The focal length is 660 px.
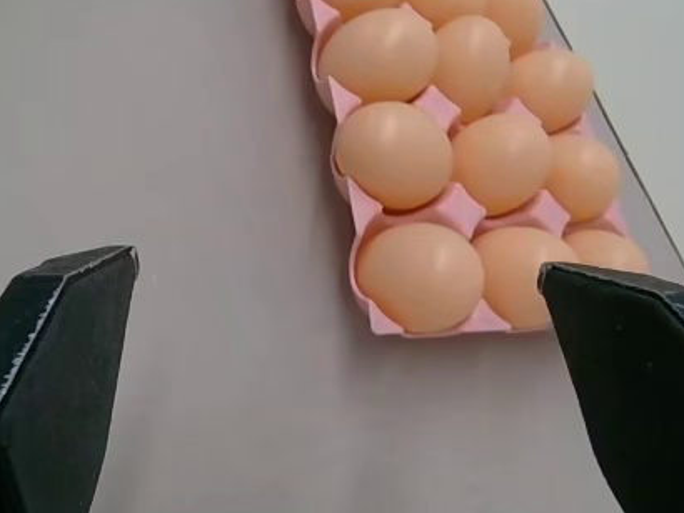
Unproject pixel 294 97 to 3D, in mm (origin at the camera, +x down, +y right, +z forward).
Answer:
(-71, -21, 290)

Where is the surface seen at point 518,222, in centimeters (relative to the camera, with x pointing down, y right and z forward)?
(-1.4, 7.0, 27.0)

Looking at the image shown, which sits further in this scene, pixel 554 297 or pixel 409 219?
pixel 409 219

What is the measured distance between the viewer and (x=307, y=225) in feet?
0.856

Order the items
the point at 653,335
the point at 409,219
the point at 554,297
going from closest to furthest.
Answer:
1. the point at 653,335
2. the point at 554,297
3. the point at 409,219

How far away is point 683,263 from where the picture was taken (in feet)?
1.154

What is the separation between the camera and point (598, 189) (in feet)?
0.929

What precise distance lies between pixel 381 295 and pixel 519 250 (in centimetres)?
5.8

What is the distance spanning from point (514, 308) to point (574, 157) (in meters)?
0.079

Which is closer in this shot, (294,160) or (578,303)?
(578,303)

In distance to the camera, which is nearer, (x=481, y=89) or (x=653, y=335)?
(x=653, y=335)

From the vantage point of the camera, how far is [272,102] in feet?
0.925

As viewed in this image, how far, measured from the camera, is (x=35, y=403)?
63 mm

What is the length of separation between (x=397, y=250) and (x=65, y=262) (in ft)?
0.503

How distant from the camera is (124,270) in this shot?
9.9cm

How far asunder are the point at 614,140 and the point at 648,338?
328mm

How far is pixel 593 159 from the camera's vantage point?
0.933ft

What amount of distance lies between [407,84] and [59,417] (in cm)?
21.8

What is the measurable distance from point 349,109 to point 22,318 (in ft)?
0.656

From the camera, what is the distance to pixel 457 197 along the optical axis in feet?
0.844

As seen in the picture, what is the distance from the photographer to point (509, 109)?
29.0cm

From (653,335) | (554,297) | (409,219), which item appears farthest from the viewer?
(409,219)

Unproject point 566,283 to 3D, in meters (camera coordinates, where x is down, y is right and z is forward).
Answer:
(0.004, 0.033, 0.100)
